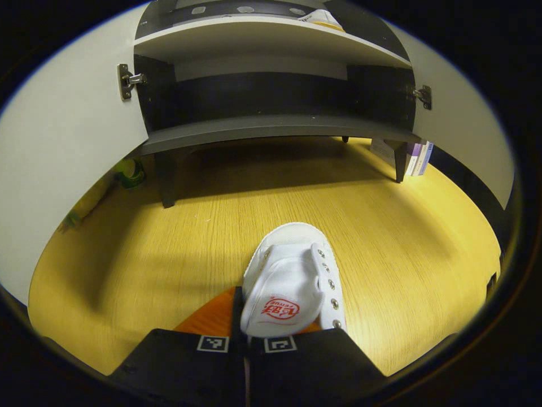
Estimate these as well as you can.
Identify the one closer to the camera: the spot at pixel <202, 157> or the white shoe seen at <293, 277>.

white shoe seen at <293, 277>

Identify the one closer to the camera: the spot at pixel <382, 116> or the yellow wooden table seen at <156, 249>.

yellow wooden table seen at <156, 249>

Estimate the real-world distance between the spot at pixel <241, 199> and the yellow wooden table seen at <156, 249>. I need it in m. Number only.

0.152

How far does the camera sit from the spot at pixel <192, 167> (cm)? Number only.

36.0

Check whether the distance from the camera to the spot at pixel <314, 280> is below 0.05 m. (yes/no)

no

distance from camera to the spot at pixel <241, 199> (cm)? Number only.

27.6

